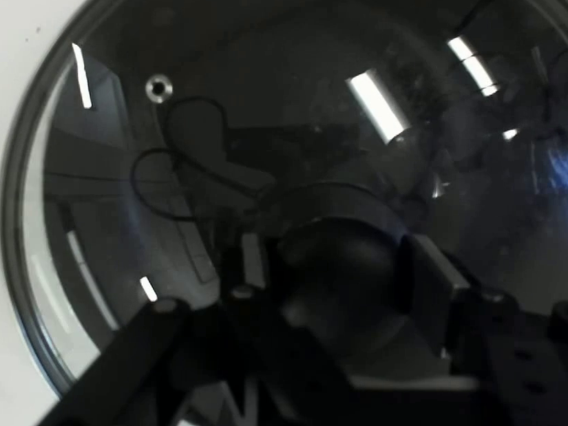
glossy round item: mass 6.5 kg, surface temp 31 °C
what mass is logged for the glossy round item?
The logged mass is 6.5 kg.

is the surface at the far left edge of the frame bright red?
No, it's white

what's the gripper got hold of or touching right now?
Looks like a dark rounded part, too dim to identify

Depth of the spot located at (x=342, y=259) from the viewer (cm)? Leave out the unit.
15.8

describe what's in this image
A dark view of black gripper fingers over a glossy, see-through round surface with a dark rim, showing bright light reflections and a white area at the left edge.

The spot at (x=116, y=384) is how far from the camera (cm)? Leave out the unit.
9.1

